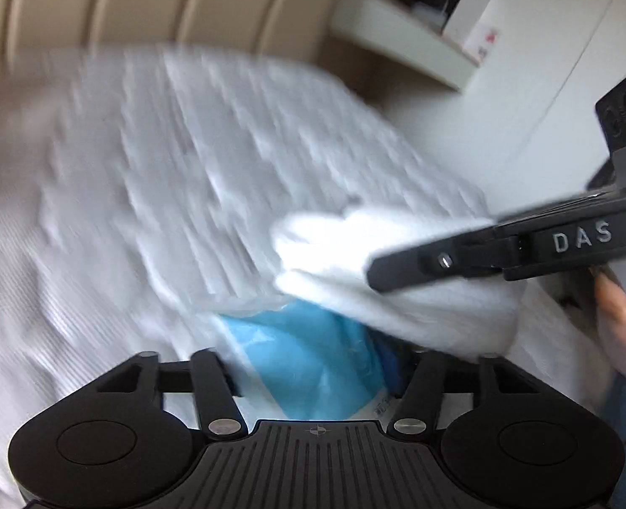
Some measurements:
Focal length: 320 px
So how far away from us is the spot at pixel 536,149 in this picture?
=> 38.6 in
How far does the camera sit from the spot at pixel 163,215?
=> 7.8 in
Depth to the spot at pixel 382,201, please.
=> 12.5 in
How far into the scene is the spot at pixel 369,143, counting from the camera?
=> 16.6 in
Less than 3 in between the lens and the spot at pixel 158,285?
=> no
